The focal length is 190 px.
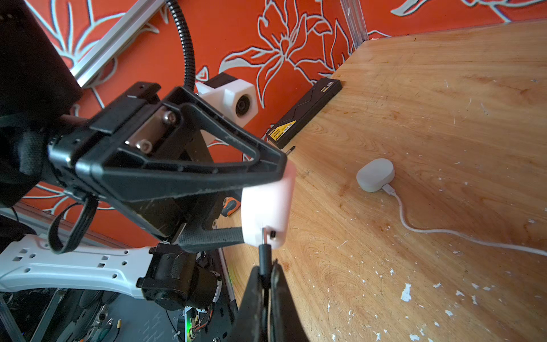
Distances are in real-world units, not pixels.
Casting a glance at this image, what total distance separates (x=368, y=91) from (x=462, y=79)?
0.561 ft

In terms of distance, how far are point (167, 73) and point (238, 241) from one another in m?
0.509

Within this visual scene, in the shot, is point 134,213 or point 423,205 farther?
point 423,205

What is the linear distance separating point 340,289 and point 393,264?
7.8 cm

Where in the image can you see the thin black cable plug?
(264, 252)

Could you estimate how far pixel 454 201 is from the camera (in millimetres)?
257

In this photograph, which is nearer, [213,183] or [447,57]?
[213,183]

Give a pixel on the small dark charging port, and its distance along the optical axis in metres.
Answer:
(273, 234), 0.101 metres

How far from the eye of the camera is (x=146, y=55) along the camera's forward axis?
1.518 feet

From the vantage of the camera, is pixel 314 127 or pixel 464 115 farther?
pixel 314 127

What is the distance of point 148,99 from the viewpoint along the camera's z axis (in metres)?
0.115

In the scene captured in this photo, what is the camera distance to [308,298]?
11.51 inches

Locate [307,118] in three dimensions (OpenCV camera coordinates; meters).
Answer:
(0.115, -0.129, 0.556)

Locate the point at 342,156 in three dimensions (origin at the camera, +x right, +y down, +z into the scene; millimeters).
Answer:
(163, -22, 415)

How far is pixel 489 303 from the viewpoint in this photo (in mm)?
194

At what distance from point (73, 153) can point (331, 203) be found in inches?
13.93

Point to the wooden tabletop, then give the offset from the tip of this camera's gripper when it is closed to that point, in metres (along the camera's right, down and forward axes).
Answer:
(444,104), offset (0.321, -0.156, 0.252)

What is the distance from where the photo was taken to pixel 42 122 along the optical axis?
0.121m

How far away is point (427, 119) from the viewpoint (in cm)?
34.9

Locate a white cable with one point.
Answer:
(412,229)

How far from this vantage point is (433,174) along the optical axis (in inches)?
11.50
